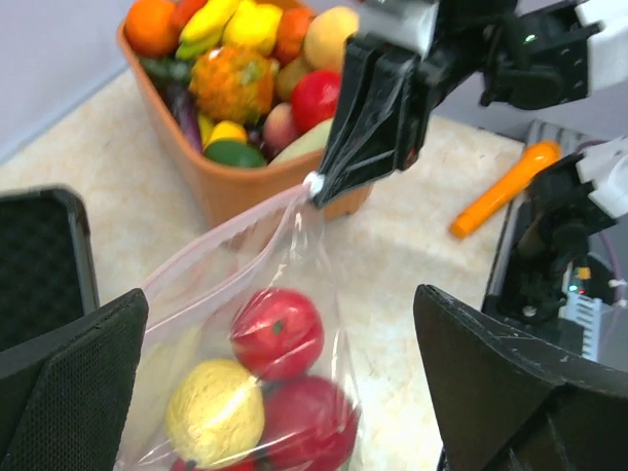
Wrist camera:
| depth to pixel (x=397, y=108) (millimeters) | 336 |
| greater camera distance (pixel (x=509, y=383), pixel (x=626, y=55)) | pixel (x=626, y=55) |
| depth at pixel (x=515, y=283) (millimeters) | 576 |
